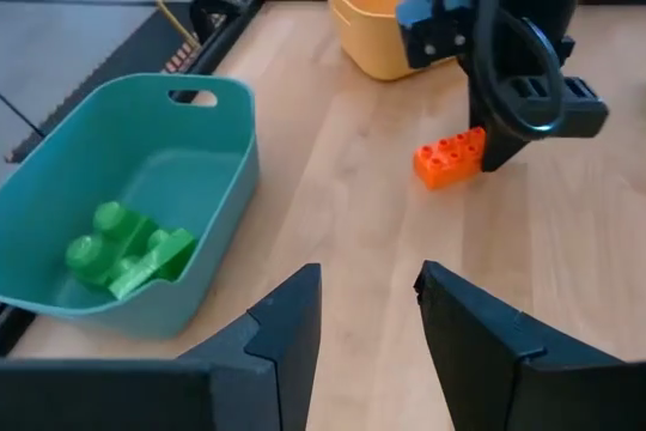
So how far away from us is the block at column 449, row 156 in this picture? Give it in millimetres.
around 311 millimetres
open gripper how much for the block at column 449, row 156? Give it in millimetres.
around 36 millimetres
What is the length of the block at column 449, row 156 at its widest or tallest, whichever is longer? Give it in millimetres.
around 56 millimetres
